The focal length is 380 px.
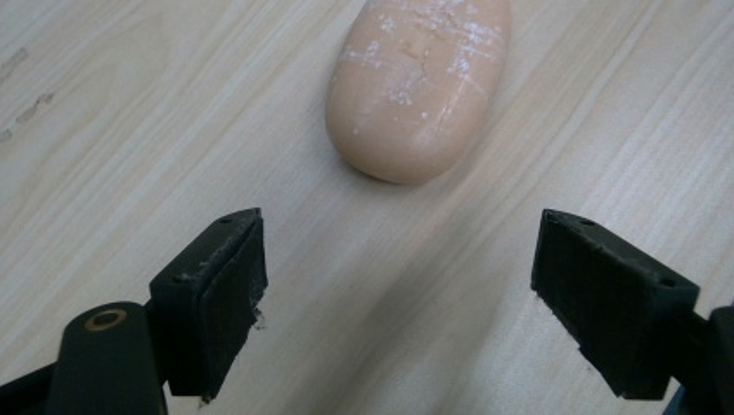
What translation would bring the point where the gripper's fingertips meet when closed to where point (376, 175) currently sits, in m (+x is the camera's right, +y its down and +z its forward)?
(-0.006, -0.019, 0.021)

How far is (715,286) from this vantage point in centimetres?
13.5

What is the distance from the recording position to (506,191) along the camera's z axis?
14.5 centimetres

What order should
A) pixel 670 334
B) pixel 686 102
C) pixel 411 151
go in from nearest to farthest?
1. pixel 670 334
2. pixel 411 151
3. pixel 686 102

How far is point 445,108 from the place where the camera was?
0.12 metres

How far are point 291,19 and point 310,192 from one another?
0.08 metres

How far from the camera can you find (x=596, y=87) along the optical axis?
0.15m

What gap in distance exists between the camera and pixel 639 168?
14.4 centimetres

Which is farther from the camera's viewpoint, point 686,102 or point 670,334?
point 686,102

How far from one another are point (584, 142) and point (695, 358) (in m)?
0.10

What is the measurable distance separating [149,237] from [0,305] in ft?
0.21

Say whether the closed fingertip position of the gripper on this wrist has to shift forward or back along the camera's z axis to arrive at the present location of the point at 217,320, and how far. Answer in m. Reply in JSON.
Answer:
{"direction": "back", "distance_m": 0.044}

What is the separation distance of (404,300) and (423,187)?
44 millimetres

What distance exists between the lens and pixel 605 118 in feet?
0.49

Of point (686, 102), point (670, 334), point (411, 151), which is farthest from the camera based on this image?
point (686, 102)

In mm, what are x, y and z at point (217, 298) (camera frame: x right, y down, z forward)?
(-28, 17, 69)

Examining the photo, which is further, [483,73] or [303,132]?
[303,132]

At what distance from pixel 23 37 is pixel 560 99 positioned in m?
0.24

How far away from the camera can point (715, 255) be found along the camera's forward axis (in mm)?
137

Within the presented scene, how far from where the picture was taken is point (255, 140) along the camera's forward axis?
0.15 meters

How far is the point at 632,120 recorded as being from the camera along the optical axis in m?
0.15

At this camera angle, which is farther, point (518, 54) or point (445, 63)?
point (518, 54)

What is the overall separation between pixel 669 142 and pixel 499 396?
0.12m

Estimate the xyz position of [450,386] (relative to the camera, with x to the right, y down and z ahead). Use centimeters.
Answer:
(3.0, 6.4, 13.3)

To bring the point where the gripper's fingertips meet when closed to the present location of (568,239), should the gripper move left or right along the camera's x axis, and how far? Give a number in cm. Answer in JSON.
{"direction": "right", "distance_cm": 3.5}

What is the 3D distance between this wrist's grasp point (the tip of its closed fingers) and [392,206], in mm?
34

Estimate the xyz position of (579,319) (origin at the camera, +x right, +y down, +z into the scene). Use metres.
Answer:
(0.046, 0.024, 0.081)
